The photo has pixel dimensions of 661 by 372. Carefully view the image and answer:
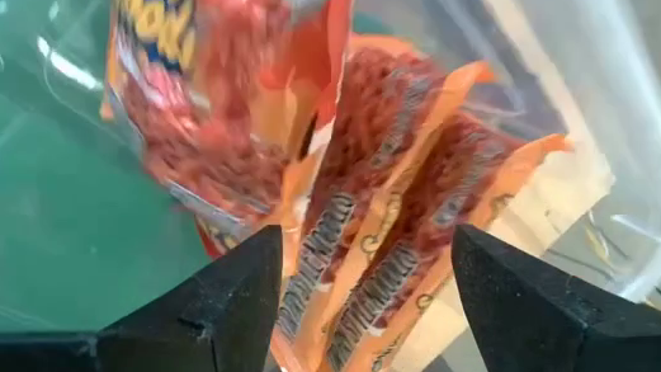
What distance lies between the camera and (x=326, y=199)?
0.547 ft

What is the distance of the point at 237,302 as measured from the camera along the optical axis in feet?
0.236

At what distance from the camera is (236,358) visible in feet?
0.238

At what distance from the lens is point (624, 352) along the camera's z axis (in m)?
0.051

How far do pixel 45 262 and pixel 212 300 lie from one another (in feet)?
0.712

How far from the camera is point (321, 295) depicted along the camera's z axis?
0.167 m

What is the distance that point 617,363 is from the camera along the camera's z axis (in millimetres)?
52

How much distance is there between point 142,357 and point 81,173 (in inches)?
8.21

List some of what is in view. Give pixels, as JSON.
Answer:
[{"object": "red packets", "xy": [381, 243]}]

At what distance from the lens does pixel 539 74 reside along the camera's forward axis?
0.289 metres

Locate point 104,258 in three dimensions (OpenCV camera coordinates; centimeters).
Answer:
(-13.1, 4.2, 24.2)

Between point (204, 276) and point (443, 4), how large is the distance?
8.92 inches

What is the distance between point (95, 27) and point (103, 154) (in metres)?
0.064

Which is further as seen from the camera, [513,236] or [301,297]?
[513,236]

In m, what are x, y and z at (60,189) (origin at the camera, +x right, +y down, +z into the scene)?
(-0.143, 0.002, 0.219)

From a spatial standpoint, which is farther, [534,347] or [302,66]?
[302,66]

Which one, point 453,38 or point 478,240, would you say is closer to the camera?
point 478,240

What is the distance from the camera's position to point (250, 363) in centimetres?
8.1
